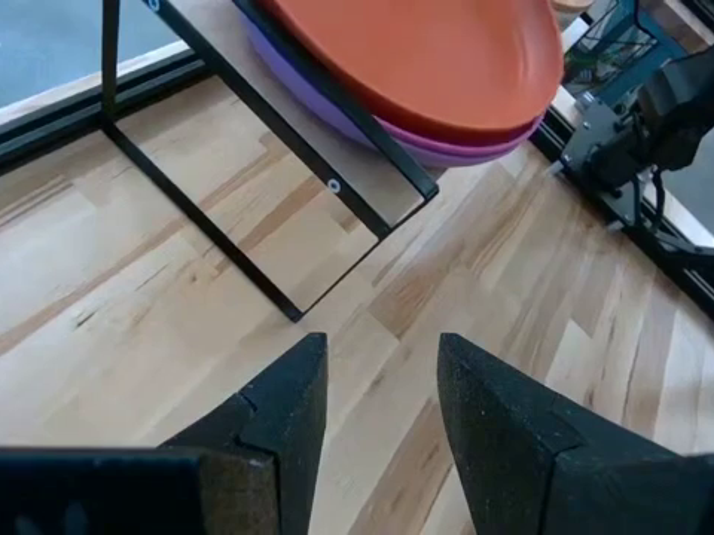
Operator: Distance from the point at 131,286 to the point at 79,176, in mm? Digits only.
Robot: 90
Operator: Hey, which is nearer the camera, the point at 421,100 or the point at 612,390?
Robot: point at 421,100
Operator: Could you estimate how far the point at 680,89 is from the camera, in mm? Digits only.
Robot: 505
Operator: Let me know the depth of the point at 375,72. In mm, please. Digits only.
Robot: 222
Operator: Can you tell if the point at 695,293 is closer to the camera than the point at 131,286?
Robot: No.
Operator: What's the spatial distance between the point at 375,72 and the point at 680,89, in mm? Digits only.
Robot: 443
